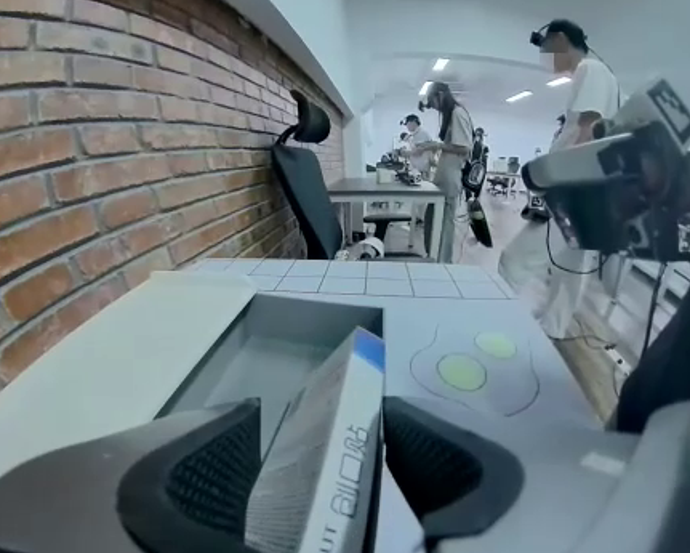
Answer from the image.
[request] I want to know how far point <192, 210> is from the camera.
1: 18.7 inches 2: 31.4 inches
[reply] 1
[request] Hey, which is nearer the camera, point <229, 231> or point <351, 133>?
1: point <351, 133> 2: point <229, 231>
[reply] 2
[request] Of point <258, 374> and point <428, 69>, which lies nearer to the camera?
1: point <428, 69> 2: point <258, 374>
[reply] 2
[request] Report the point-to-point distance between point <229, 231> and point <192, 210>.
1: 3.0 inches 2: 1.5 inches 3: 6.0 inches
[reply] 3
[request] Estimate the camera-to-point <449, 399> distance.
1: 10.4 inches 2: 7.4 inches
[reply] 2
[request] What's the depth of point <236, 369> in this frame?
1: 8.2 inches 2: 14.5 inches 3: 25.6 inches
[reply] 1
